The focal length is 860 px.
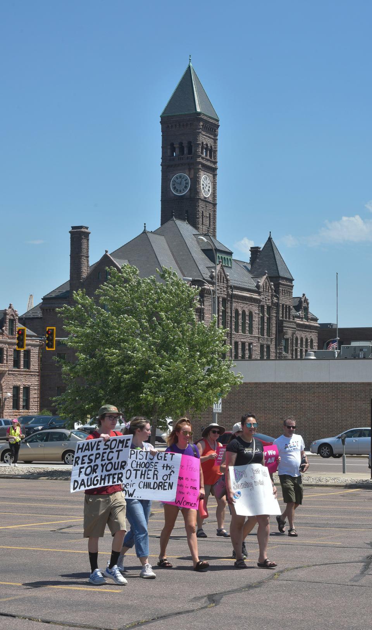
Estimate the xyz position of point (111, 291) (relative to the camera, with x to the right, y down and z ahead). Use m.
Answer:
(-2.45, -0.78, 28.11)

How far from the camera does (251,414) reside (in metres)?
10.4

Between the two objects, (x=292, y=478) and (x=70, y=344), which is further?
(x=70, y=344)

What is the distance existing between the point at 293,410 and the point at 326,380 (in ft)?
7.67

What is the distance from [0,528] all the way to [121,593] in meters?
6.11

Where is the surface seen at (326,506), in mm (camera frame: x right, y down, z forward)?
(2999, 4092, 18359)

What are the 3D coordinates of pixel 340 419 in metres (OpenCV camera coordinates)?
(7.96, 5.38, 44.31)

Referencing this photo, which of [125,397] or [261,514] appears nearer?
[261,514]

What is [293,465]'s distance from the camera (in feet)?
45.0

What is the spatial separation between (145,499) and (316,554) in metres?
2.70

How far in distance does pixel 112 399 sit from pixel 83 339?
218 centimetres

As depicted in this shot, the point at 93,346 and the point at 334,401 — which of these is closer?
the point at 93,346

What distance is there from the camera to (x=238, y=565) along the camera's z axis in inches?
399

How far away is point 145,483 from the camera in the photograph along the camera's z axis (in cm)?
998

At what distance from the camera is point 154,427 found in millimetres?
28219

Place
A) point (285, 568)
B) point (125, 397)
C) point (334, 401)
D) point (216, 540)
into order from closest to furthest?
point (285, 568), point (216, 540), point (125, 397), point (334, 401)

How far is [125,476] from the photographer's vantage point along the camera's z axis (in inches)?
387

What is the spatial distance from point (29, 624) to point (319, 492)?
16.0 metres

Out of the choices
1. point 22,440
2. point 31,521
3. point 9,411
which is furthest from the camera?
point 9,411

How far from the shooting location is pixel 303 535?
43.6 feet

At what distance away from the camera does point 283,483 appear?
13.5 metres

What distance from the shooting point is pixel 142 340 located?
27750 mm

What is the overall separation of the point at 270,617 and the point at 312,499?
12977mm
